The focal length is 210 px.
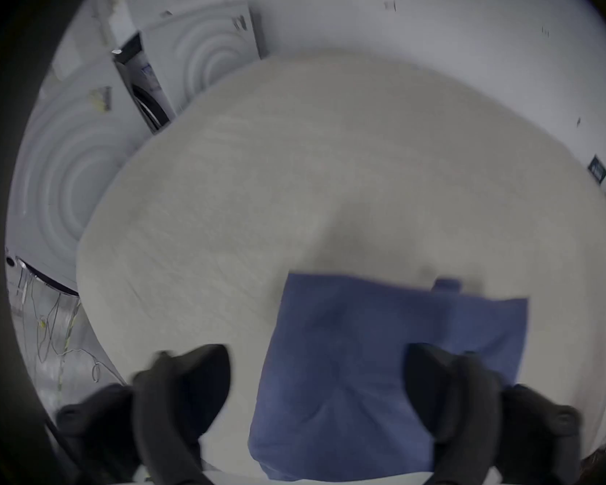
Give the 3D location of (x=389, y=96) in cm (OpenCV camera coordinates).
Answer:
(18.1, -32.3, 35.4)

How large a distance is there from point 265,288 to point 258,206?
105 millimetres

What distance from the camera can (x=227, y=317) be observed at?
19.6 centimetres

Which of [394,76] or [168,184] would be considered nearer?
[168,184]

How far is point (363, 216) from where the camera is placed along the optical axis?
22.6 centimetres

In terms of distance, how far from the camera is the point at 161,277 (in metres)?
0.228

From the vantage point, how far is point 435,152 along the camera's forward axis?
0.263 metres

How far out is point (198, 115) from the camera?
0.420 meters

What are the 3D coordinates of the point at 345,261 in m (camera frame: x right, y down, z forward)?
(0.044, 0.020, 0.206)

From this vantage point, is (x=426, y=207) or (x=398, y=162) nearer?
(x=426, y=207)

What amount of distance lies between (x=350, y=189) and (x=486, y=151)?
0.307 m

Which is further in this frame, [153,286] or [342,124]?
[342,124]

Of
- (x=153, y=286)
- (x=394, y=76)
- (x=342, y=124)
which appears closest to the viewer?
(x=153, y=286)

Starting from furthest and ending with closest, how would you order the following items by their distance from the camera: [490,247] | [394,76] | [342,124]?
[394,76] → [342,124] → [490,247]

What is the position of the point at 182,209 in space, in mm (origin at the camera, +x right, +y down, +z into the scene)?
(-180, -50, 274)

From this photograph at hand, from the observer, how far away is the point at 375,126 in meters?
0.300

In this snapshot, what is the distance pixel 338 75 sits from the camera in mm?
431

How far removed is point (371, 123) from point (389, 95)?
0.509ft

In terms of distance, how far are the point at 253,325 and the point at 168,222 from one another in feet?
0.677

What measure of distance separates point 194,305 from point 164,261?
8.4 centimetres

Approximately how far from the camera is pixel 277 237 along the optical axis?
0.748 ft

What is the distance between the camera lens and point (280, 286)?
0.667ft

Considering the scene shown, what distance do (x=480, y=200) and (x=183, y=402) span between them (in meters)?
0.357
